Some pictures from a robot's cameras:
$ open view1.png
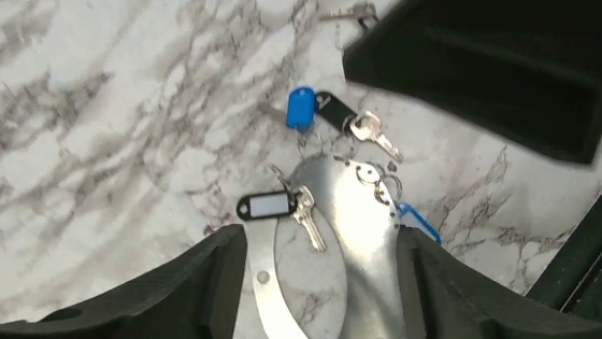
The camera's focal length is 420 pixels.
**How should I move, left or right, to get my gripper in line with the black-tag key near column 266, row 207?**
left

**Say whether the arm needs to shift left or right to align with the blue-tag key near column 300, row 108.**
left

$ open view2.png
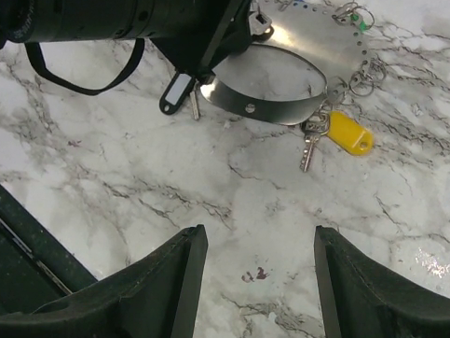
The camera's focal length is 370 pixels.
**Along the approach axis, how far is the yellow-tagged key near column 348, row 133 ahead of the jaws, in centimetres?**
14.3 cm

